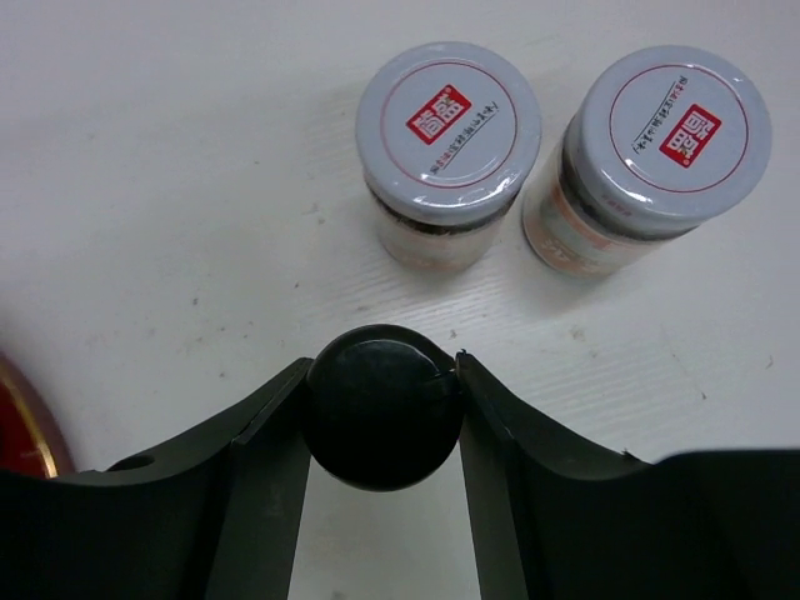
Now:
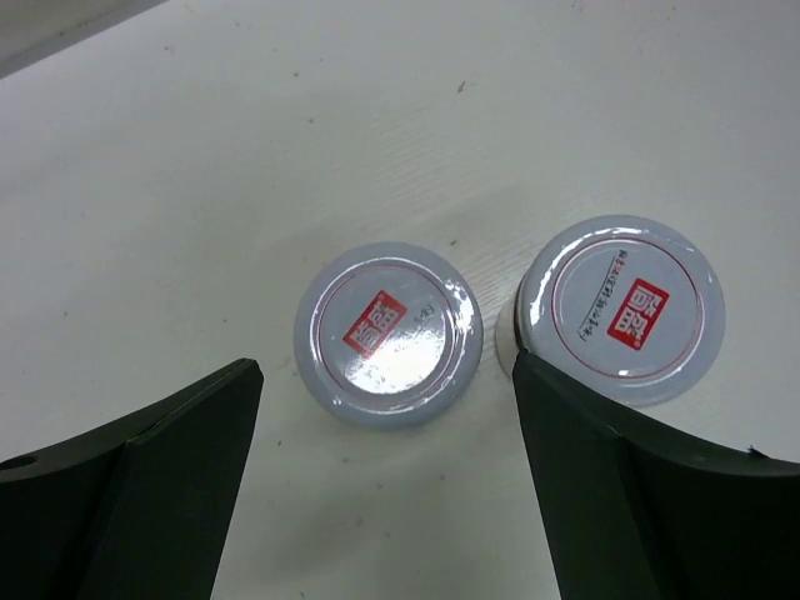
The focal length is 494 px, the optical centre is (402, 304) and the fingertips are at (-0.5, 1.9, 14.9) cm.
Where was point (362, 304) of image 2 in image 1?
[428, 94]
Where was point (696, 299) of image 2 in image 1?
[746, 129]
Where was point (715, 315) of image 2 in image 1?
[763, 145]
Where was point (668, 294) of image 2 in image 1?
[720, 121]
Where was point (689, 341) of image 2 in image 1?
[736, 165]
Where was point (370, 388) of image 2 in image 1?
[428, 172]
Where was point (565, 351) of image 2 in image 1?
[618, 161]
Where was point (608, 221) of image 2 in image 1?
[671, 50]
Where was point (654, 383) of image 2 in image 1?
[698, 198]
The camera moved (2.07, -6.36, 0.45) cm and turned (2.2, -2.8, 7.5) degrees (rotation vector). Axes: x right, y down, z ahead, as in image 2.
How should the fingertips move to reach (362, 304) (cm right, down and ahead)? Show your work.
Match in image 1: (428, 94)
Lens distortion: small
With the camera's turn undone = (428, 94) rotated by (-2.2, 2.8, -7.5) degrees = (426, 112)
Shift in y = 112 - 304 = -192 px
Pixels from centre = 112 - 304 = -192 px
Depth = (focal length * move down - pixels from centre * move ahead) / shift = (494 * (-6.36) - (-192) * 0.45) / (-192) = (-3141.84 - (-86.4)) / (-192) = -3055.44 / (-192) = 15.9 cm
Right of the camera = (x - centre x) * depth / focal length = (362 - 402) * 15.9 / 494 = -1.3 cm
Down from the camera = (y - centre y) * depth / focal length = (304 - 304) * 15.9 / 494 = 0.0 cm
Offset = (right, down, depth) - fingertips = (-1.3, 0.0, 15.9) - (-0.5, 1.9, 14.9) = (-0.8, -1.9, 1.0) cm
Is that point where the fingertips would close? no
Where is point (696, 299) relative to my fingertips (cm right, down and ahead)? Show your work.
Match in image 1: (746, 129)
Lens distortion: small
With the camera's turn undone = (746, 129) rotated by (-2.2, 2.8, -7.5) degrees = (752, 99)
Shift in y = 99 - 299 = -200 px
Pixels from centre = 99 - 304 = -205 px
Depth = (focal length * move down - pixels from centre * move ahead) / shift = (494 * (-6.36) - (-205) * 0.45) / (-200) = (-3141.84 - (-92.25)) / (-200) = -3049.59 / (-200) = 15.2 cm
Right of the camera: about 9.2 cm
Down from the camera: about -0.2 cm
Offset = (right, down, depth) - fingertips = (9.2, -0.2, 15.2) - (-0.5, 1.9, 14.9) = (9.7, -2.1, 0.3) cm
Is that point where the fingertips would close? no
